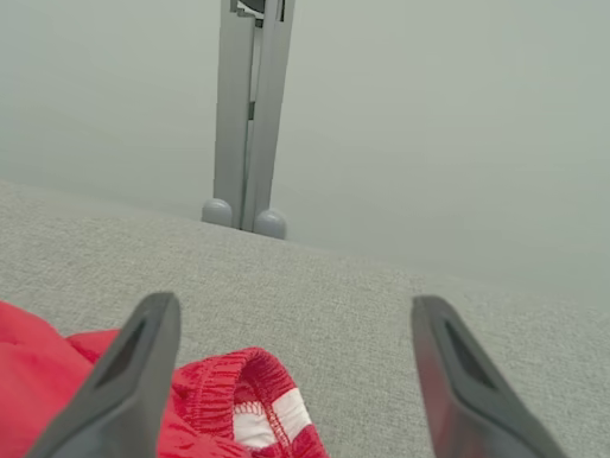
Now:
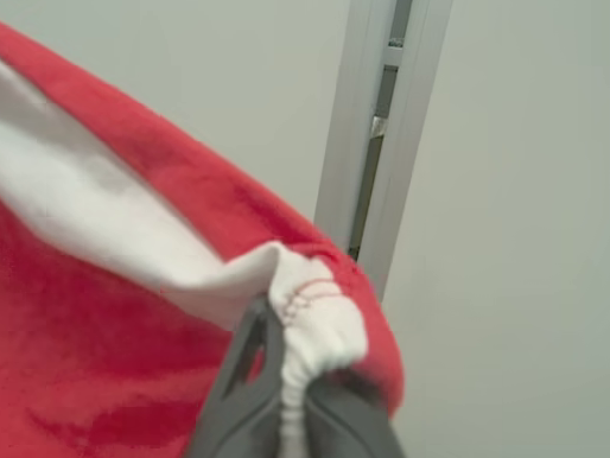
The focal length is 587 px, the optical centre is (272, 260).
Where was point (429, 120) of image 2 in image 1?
out of view
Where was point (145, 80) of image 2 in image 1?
out of view
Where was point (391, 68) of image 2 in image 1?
out of view
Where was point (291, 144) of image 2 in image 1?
out of view
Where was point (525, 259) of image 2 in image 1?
out of view
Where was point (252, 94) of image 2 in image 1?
out of view
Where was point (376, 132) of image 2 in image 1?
out of view
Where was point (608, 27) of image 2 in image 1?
out of view
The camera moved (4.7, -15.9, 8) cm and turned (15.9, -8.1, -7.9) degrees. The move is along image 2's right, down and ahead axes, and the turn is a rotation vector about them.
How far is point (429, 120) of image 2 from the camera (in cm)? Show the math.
Match in image 1: out of view, so can't triangulate
Depth by eye ≈ 51.1 cm
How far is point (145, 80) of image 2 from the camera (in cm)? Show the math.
Match in image 1: out of view, so can't triangulate
Depth by eye ≈ 60.8 cm
